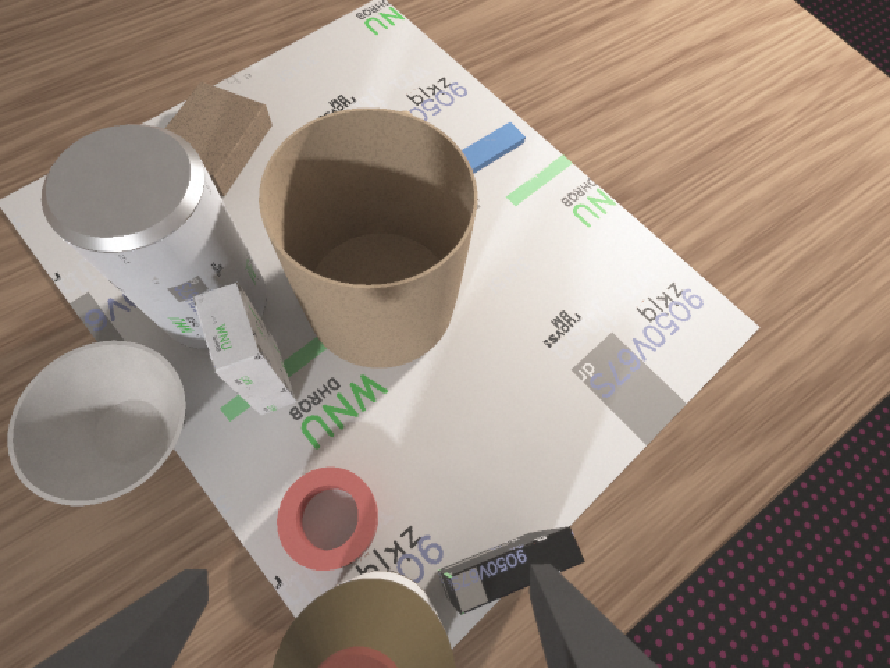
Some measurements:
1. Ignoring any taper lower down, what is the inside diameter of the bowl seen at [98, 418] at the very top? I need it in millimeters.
80
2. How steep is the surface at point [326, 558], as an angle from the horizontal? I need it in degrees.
0
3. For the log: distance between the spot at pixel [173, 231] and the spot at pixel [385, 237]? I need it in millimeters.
156
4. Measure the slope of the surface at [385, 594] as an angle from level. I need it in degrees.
58
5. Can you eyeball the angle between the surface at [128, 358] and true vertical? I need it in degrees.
32
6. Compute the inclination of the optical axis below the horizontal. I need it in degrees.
68
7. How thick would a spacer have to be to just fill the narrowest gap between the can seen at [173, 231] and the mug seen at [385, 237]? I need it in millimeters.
22
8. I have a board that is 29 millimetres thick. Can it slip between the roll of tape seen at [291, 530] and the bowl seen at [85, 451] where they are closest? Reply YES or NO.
YES.
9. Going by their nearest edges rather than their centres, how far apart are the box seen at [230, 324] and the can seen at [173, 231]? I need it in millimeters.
9
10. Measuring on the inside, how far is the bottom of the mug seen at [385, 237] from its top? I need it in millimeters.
107
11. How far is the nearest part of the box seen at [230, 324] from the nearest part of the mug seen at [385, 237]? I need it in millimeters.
22
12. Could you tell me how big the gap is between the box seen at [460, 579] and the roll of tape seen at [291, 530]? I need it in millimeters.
38
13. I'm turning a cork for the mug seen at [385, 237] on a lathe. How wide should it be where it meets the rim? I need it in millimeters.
95
